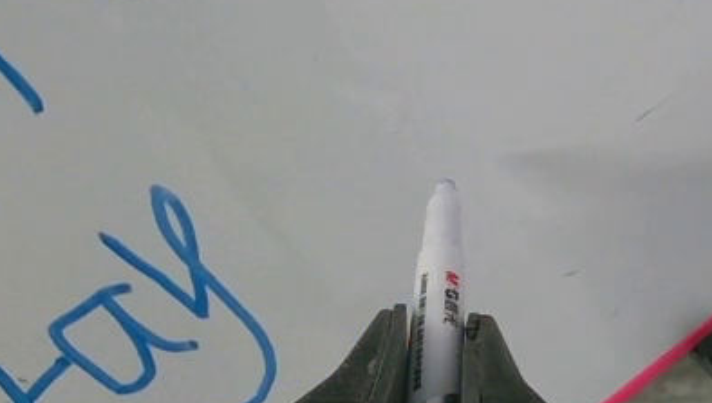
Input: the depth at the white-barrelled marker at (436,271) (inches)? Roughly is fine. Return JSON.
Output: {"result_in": 6}
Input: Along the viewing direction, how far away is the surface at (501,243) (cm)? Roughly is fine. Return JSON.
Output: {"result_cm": 23}
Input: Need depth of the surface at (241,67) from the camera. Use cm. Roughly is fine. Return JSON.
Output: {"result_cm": 20}
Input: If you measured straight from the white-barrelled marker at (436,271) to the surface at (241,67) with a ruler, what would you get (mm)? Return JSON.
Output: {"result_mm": 82}
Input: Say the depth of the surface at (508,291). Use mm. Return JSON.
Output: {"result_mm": 240}
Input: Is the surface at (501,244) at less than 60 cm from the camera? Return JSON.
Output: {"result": true}
